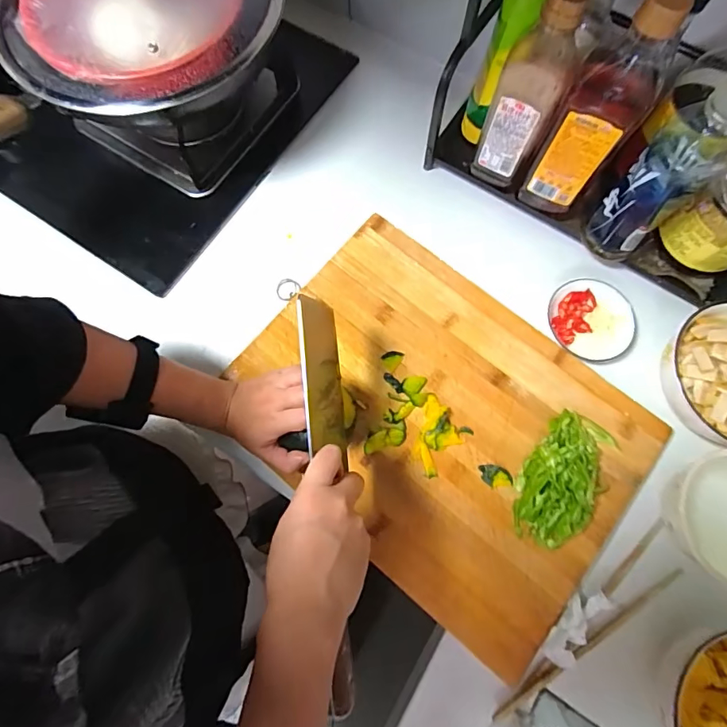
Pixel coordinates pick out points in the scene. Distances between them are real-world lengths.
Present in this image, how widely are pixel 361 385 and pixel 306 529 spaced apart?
0.20 meters

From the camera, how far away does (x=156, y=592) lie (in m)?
0.37

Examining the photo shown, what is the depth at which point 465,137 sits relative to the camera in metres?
0.58

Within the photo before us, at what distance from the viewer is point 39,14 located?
460mm

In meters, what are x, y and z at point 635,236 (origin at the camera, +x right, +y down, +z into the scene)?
(0.295, -0.140, 0.487)

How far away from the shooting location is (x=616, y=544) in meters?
0.50

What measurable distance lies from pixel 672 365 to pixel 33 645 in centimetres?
55.6

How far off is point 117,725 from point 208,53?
0.57 meters

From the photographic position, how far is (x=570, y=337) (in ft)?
1.73

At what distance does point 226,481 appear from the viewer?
659mm

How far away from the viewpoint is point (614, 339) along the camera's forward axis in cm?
54.3

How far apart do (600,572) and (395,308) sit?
0.35 m

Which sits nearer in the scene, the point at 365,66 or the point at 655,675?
the point at 655,675

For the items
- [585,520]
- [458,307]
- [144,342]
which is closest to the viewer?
[144,342]

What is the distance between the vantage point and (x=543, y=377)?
0.52 m

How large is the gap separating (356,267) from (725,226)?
38.9 cm

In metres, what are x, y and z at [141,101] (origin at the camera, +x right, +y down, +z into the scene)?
(-0.220, -0.262, 0.440)

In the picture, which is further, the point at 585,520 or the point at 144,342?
the point at 585,520

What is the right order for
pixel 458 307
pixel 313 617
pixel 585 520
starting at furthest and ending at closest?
pixel 458 307 > pixel 585 520 > pixel 313 617

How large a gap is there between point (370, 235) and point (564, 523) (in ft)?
1.23

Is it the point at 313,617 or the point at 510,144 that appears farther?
the point at 510,144

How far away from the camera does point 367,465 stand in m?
0.50

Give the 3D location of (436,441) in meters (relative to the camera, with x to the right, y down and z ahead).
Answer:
(0.078, 0.080, 0.501)
